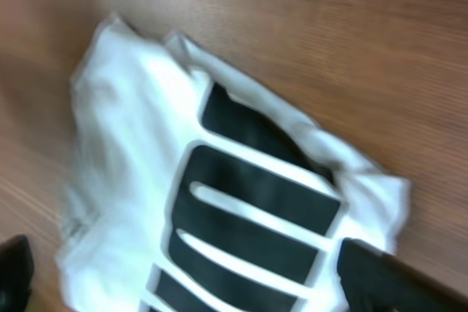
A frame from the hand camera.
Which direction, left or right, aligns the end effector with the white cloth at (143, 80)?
Left
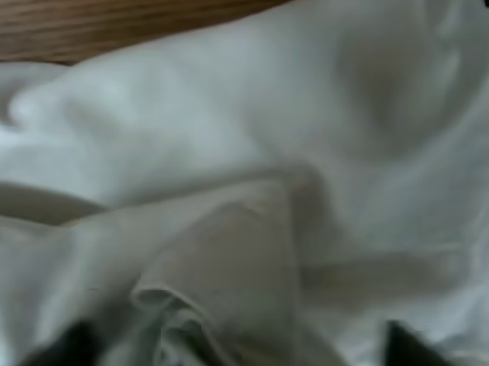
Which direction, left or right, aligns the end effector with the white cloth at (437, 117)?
Right
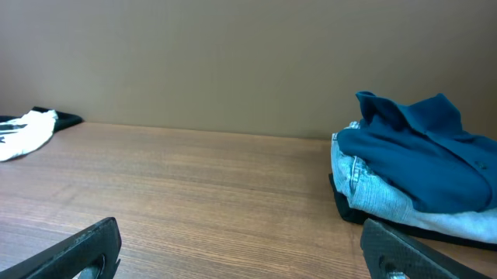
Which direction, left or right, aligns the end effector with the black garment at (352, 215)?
Right
